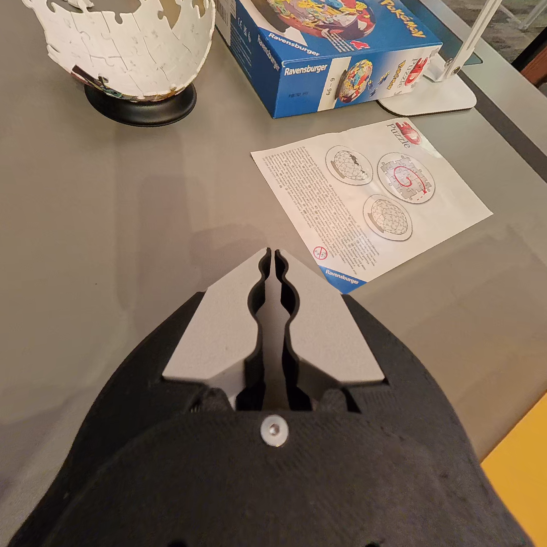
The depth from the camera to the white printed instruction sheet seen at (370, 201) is 215 mm.
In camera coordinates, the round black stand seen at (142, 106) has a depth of 191 mm.
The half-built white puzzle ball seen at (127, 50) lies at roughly 206 mm from the camera.
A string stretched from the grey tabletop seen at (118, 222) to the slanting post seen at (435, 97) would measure 397 mm.
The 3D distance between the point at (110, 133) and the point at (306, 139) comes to 172 mm.
